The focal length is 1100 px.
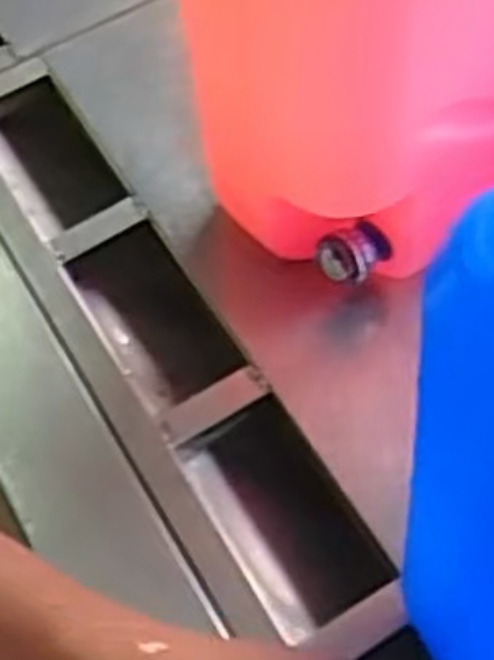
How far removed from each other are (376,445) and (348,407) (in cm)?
3.3

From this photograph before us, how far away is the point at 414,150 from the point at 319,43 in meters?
0.104

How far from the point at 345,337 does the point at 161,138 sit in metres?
0.218

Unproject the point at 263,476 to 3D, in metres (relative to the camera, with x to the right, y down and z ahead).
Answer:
(0.011, 0.097, 0.759)

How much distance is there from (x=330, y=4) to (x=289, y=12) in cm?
2.5

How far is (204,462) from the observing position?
0.753 meters

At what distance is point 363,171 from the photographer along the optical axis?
2.151 feet

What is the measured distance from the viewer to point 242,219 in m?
0.763

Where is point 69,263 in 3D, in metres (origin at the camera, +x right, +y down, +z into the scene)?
(-0.131, -0.050, 0.813)

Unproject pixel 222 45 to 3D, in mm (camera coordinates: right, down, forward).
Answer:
(-14, -163, 619)

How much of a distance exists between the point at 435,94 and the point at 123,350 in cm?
30.5

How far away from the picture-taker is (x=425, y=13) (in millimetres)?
556

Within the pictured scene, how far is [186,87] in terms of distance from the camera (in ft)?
2.851

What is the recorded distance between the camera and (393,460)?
2.339 ft

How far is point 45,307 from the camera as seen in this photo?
2.597ft

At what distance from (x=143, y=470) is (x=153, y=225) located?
184mm

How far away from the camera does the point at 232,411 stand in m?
0.736

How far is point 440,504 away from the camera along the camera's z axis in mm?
451
